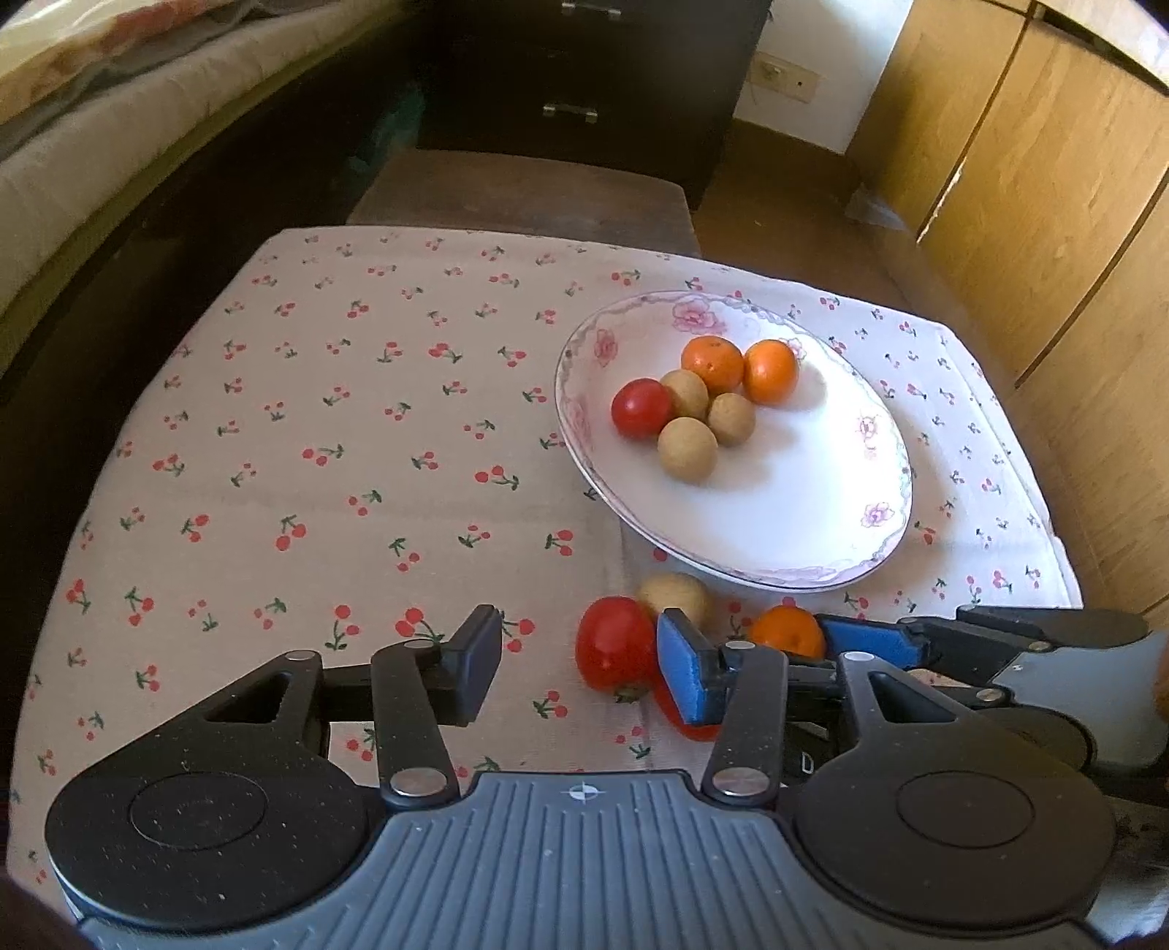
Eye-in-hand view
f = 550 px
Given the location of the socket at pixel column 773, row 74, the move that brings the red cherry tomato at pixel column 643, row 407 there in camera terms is 0.41 meters right, 0.92 meters up and 0.68 meters forward.
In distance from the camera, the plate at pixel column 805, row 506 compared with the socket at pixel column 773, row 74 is closer.
